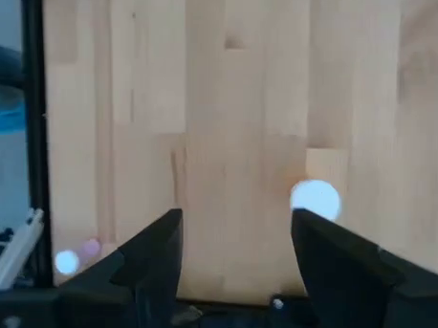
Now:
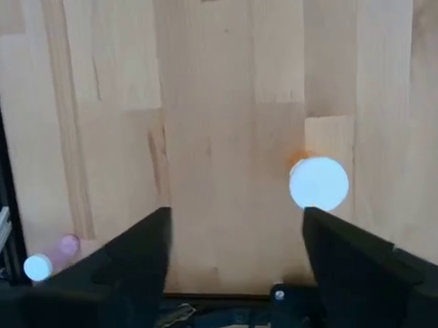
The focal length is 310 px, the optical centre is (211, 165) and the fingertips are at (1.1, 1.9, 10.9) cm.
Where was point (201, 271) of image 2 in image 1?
[208, 278]
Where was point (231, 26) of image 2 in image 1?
[249, 69]
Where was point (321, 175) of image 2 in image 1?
[317, 194]
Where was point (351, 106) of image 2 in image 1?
[346, 141]
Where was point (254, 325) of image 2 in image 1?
out of view
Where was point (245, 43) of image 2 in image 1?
[259, 84]
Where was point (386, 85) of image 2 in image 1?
[376, 125]
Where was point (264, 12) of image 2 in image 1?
[276, 60]
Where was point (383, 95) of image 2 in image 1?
[372, 133]
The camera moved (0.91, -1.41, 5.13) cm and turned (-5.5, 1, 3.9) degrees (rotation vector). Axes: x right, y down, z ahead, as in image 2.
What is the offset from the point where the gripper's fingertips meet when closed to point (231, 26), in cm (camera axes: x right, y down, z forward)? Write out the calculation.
Match in image 1: (249, 69)
Lens distortion: small
Without the rotation = (249, 69) rotated by (5.5, -1, -3.9) degrees = (237, 33)
Shift in y = 33 − 26 = 7 px, too small to triangulate
Depth ≈ 29.2 cm
Right of the camera ≈ 2.0 cm
Down from the camera ≈ -13.2 cm
From the fingertips = (right, down, depth) − fingertips = (2.0, -13.2, 29.2) − (1.1, 1.9, 10.9) = (0.9, -15.1, 18.3) cm
Would the fingertips close on that exact spot? no
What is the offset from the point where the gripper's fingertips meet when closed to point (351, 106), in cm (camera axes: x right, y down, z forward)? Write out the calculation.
Match in image 1: (346, 141)
Lens distortion: small
Without the rotation = (346, 141) rotated by (5.5, -1, -3.9) degrees = (338, 102)
Shift in x = 338 − 351 = -13 px
Pixels from centre = 338 − 211 = 127 px
Depth = (focal length × move right − pixels from centre × move ahead) / shift = (310 × 0.91 − 127 × 5.13) / (-13) = (282.1 − 651.51) / (-13) = -369.41 / (-13) = 28.4 cm
Right of the camera = (x − centre x) × depth / focal length = (351 − 211) × 28.4 / 310 = 12.8 cm
Down from the camera = (y − centre y) × depth / focal length = (106 − 165) × 28.4 / 310 = -5.4 cm
From the fingertips = (right, down, depth) − fingertips = (12.8, -5.4, 28.4) − (1.1, 1.9, 10.9) = (11.7, -7.3, 17.5) cm
Would the fingertips close on that exact spot? no
